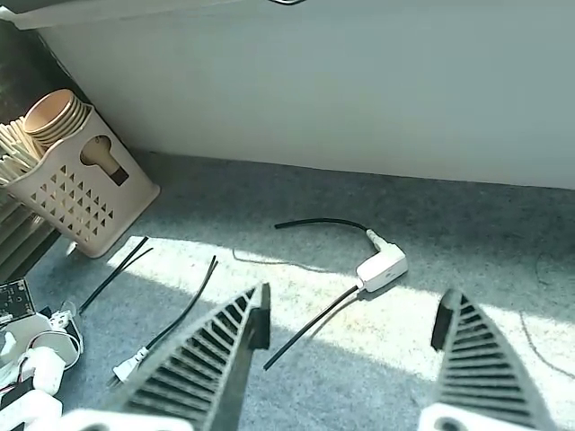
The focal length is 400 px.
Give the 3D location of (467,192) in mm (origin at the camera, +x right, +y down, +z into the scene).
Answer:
(184, -25, 439)

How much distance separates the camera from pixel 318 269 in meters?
0.439

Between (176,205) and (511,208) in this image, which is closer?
(511,208)

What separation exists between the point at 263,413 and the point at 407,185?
0.284 meters

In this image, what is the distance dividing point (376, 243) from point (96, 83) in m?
0.465

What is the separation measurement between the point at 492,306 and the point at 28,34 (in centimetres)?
65.5

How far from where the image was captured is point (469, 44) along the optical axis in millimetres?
329

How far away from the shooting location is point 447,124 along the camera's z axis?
1.316ft

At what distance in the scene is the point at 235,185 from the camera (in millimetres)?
563

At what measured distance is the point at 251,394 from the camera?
38.4 centimetres

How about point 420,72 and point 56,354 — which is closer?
point 420,72

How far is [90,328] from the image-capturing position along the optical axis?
49.4 centimetres

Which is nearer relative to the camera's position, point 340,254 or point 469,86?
point 469,86

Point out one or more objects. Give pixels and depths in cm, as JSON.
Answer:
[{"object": "plug", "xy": [127, 366], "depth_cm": 43.3}, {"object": "adapter", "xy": [382, 268], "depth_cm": 38.8}, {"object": "carpet", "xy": [467, 216], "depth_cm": 42.1}]

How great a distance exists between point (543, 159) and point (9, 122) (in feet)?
2.141

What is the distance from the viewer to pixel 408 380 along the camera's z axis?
0.348 meters

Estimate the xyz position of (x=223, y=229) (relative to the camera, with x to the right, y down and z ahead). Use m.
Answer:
(-0.095, 0.018, 0.520)

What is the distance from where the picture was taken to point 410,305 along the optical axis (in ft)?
1.264
